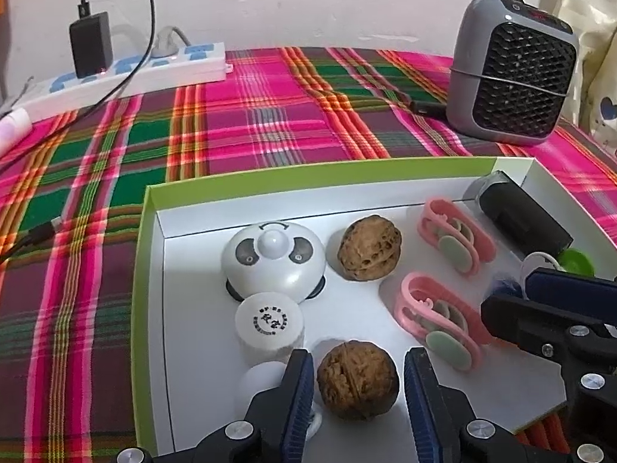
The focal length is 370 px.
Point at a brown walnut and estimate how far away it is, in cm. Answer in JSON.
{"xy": [356, 379], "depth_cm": 11.8}
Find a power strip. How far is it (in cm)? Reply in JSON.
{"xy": [169, 76], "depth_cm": 29.9}
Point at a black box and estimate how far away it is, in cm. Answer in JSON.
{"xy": [525, 218], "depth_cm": 19.4}
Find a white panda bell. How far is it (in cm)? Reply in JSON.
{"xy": [272, 260], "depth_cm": 15.3}
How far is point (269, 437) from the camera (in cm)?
7.6
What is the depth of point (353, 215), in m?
0.206
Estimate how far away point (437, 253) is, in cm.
19.7
